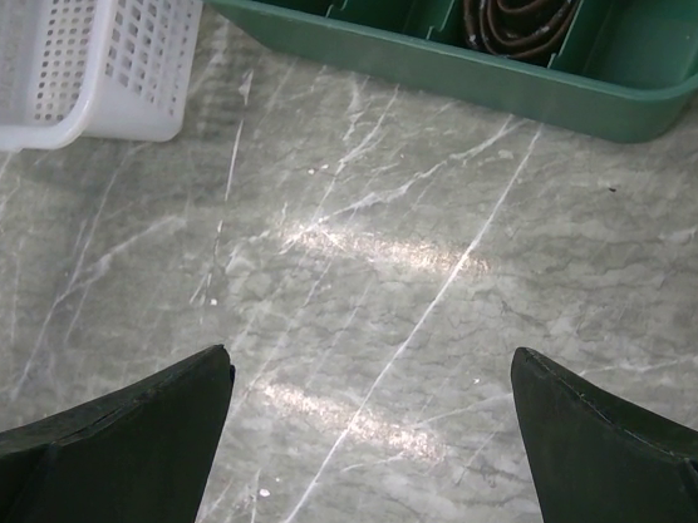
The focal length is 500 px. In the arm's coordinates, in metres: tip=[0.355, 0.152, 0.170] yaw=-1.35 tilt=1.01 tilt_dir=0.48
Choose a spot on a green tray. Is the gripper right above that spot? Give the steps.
Green tray: pixel (633, 62)
Going straight down, the gripper lands at: (482, 349)
Offset right in the image: about 0.088 m
Offset up in the image: about 0.159 m
Image right, in the arm's axes = (cos(yaw), sin(yaw)) = (cos(-1.35), sin(-1.35)) = (0.219, -0.976)
Image up, in the arm's axes = (-sin(yaw), cos(yaw)) = (0.976, 0.219)
Move = offset right * image right + offset up * image up = 0.088 * (0.219, -0.976) + 0.159 * (0.976, 0.219) = (0.174, -0.051) m
Goal = tip + move = (0.355, 0.152) + (0.174, -0.051) = (0.529, 0.101) m
Length of the move = sqrt(0.174^2 + (-0.051)^2) = 0.181 m
Lined up (within 0.02 m)? 0.181 >= 0.02, so no
